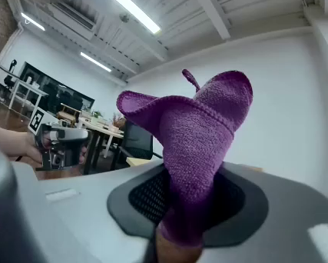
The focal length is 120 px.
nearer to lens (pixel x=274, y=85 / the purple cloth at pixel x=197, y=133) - The purple cloth at pixel x=197, y=133.
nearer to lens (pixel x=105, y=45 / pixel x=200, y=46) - Pixel x=200, y=46.
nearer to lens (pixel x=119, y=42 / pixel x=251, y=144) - Pixel x=251, y=144.
